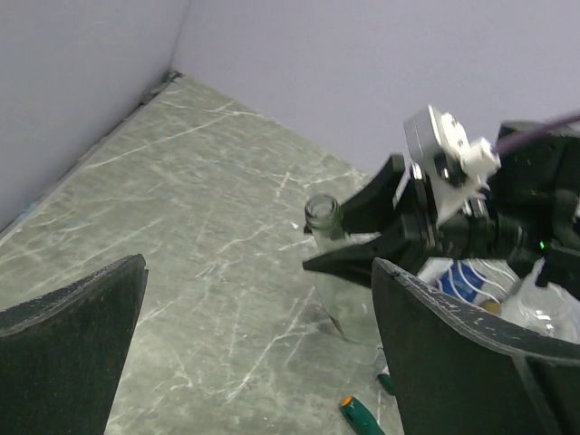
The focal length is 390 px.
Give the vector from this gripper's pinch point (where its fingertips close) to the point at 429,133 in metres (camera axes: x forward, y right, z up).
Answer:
(0.124, 0.108, 0.076)

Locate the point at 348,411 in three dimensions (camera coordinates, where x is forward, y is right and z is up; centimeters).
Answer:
(47.1, 7.0, -23.4)

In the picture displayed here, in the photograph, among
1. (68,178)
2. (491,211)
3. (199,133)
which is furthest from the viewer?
(199,133)

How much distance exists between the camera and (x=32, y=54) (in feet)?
1.226

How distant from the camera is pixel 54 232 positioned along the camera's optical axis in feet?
1.526

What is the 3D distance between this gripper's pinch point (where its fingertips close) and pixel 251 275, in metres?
0.419

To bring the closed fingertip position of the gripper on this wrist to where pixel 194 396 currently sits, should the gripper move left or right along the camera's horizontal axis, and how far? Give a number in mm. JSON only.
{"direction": "left", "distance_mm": 92}

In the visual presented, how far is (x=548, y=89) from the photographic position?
2.363 ft

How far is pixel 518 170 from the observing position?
0.321 metres

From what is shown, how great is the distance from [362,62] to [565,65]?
0.347 m

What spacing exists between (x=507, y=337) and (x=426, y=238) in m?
0.238

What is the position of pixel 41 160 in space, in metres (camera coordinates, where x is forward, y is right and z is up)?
(0.488, -0.321, 0.073)

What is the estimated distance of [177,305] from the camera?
18.85 inches

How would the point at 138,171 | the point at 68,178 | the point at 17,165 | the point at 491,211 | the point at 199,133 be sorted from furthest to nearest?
the point at 199,133
the point at 138,171
the point at 68,178
the point at 17,165
the point at 491,211

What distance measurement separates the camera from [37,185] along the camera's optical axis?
19.81 inches

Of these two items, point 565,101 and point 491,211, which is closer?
point 491,211

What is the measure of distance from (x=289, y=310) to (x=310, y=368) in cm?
8.3

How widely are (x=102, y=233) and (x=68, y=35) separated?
0.766 ft

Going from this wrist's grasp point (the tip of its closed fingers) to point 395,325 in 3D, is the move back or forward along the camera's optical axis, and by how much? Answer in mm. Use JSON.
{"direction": "back", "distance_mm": 30}

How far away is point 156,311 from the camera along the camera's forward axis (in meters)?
0.462

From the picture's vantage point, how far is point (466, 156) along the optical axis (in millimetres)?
261

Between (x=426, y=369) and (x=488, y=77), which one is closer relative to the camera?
(x=426, y=369)

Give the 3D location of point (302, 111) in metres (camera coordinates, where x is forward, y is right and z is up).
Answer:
(0.836, 0.025, 0.226)

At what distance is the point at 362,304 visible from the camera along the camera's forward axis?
42.7cm

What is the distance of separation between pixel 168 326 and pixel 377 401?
0.960 ft

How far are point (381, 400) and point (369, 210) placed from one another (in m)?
0.299

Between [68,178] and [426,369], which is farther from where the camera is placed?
[68,178]
